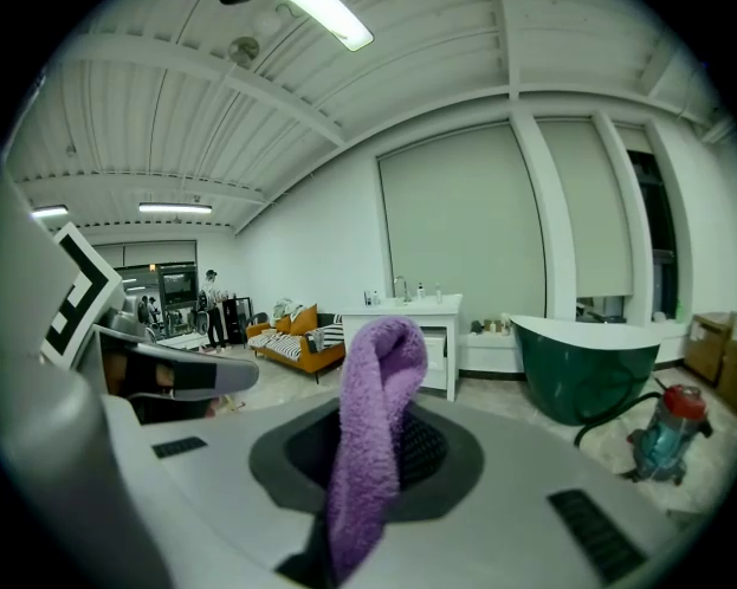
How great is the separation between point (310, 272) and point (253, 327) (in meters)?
1.343

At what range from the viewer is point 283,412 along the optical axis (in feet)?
0.228

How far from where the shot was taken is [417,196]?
5.759 feet

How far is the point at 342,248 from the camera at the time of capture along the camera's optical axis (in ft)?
7.005

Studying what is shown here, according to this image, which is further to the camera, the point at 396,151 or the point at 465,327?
the point at 396,151

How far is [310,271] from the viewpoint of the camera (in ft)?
8.180

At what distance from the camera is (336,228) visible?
2159 millimetres

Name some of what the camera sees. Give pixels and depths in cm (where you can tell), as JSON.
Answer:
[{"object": "purple cloth", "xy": [377, 396], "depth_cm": 7.0}, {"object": "green bathtub", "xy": [584, 361]}]

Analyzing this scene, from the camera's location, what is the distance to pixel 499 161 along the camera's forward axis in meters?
1.258

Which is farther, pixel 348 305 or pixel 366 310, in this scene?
pixel 348 305

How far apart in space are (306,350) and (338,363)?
60.9cm

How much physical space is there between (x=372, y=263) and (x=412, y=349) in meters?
1.874

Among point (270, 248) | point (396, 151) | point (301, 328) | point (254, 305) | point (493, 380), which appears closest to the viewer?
point (493, 380)

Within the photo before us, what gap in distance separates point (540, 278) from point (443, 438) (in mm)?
1934

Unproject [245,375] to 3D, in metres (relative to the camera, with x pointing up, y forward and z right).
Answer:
(-0.067, 0.124, -0.103)

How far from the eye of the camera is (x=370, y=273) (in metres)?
1.949

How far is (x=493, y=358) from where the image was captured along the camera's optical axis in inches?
52.71

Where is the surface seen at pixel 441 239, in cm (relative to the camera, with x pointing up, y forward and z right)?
(55.9, 168.1, 73.7)
